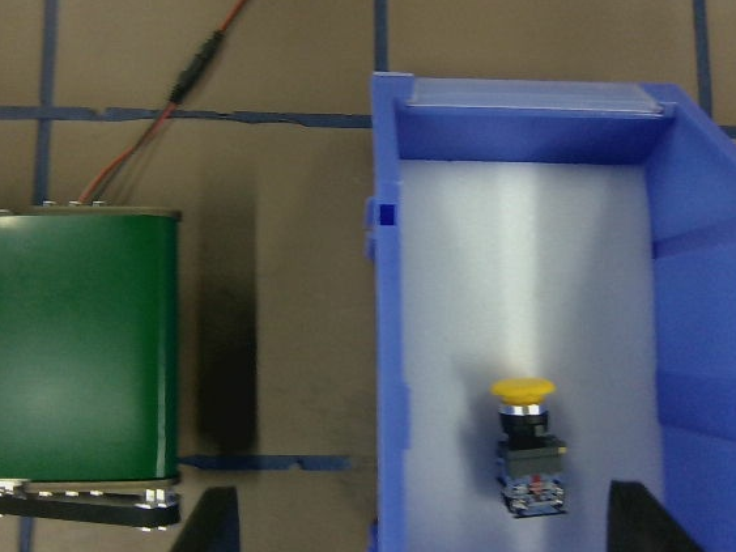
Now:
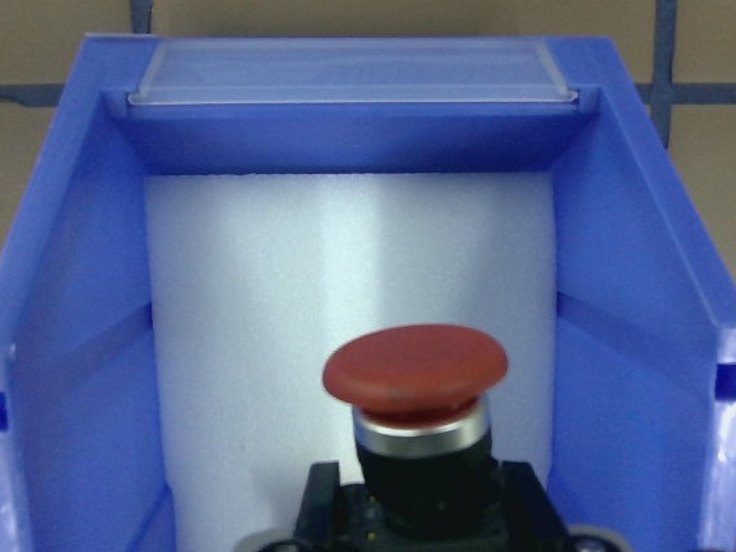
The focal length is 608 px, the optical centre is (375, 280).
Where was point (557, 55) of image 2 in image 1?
[647, 89]
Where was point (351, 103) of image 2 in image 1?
[532, 107]
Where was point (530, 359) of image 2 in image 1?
[638, 286]
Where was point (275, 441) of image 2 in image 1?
[466, 337]
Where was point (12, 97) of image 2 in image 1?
[299, 121]
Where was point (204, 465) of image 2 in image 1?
[418, 352]
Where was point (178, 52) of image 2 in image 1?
[428, 83]
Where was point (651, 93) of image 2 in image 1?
hidden
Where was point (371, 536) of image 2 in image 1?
on the gripper
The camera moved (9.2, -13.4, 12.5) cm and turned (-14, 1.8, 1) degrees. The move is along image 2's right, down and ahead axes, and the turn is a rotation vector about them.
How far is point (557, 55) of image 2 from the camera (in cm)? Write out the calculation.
Match in image 1: (647, 89)
Lens distortion: small
Corrected for the turn = (647, 89) rotated by (14, -1.8, -1) degrees = (650, -93)
Disparity in y = -93 − 55 = -148 px
Pixels from centre = -93 − 280 = -373 px
Depth = (focal length × move down − pixels from centre × move ahead) ÷ disparity = (608 × (-13.4) − (-373) × 12.5) ÷ (-148) = (-8147.2 − (-4662.5)) ÷ (-148) = -3484.7 ÷ (-148) = 23.5 cm
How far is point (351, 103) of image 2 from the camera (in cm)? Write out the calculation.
Match in image 1: (532, 107)
Lens distortion: small
Corrected for the turn = (532, 107) rotated by (14, -1.8, -1) degrees = (523, -70)
Disparity in y = -70 − 103 = -173 px
Pixels from centre = -70 − 280 = -350 px
Depth = (focal length × move down − pixels from centre × move ahead) ÷ disparity = (608 × (-13.4) − (-350) × 12.5) ÷ (-173) = (-8147.2 − (-4375)) ÷ (-173) = -3772.2 ÷ (-173) = 21.8 cm
